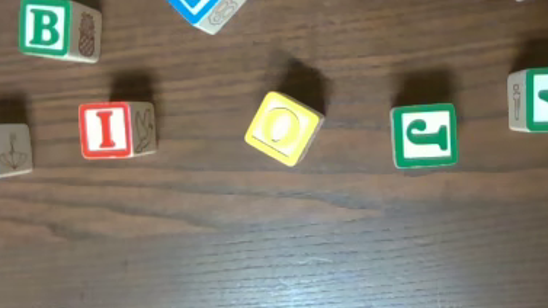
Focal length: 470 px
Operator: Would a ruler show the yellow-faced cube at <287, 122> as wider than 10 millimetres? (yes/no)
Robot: yes
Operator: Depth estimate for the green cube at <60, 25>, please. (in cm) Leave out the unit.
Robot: 25.0
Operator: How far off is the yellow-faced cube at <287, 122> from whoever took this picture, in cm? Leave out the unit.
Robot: 23.9
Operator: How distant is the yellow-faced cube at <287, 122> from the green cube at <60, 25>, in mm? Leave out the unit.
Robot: 133
